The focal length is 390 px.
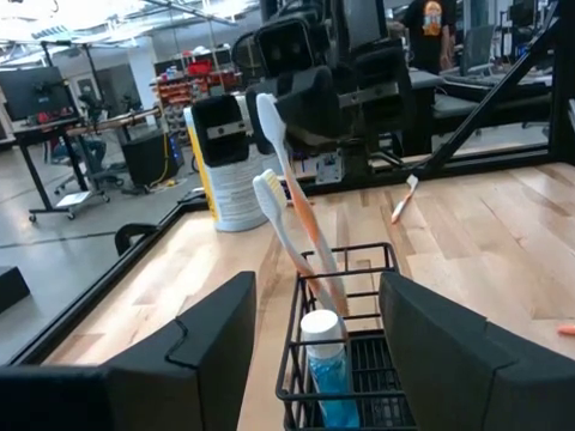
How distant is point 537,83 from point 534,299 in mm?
492

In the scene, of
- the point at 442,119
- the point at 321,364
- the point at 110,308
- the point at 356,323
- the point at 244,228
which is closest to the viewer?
the point at 321,364

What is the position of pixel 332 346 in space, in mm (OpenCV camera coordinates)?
(27, 79, 233)

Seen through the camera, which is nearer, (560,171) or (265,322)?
(265,322)

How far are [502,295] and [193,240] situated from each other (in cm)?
44.7

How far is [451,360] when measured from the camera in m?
0.07

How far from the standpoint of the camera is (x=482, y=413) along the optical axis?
0.06 m

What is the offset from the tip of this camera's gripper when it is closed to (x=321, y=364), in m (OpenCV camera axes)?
(0.012, 0.071, 0.125)

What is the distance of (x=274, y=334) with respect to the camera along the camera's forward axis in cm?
39.0

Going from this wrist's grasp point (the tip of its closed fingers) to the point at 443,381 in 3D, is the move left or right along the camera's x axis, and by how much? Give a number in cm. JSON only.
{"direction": "right", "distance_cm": 2.1}

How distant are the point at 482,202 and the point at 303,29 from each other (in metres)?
0.41

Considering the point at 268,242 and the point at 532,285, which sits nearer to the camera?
the point at 532,285

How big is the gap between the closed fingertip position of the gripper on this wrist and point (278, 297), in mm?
347

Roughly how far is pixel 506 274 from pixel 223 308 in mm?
411

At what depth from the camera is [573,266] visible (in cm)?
39.9

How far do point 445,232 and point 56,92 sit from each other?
394.6 centimetres

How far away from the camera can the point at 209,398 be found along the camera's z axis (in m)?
0.06

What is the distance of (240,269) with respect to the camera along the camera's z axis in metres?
0.52

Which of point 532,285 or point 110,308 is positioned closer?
point 532,285

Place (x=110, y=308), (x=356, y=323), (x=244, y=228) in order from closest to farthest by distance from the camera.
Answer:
1. (x=356, y=323)
2. (x=110, y=308)
3. (x=244, y=228)

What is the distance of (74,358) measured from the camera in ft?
1.34

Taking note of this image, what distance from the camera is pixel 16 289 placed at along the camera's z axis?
92.07 inches

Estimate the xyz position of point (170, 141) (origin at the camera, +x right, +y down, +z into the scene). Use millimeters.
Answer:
(-1119, -704, 3703)

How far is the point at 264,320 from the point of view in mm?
416

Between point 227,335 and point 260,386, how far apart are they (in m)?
0.29

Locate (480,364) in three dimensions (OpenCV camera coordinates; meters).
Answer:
(0.030, 0.024, 0.061)

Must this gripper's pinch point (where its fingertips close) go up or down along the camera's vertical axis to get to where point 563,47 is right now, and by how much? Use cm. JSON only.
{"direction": "up", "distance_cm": 28.8}
